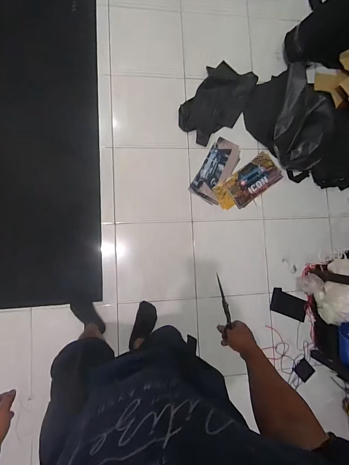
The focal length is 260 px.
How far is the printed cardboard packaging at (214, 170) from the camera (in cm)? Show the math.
Edges: (230, 142), (201, 198)
Physical size ≈ 35.5 cm
Size in the image = sqrt((230 - 201)^2 + (198 - 142)^2) = 63 px
Depth = focal length * physical size / size in the image = 260 * 35.5 / 63 = 146.5 cm
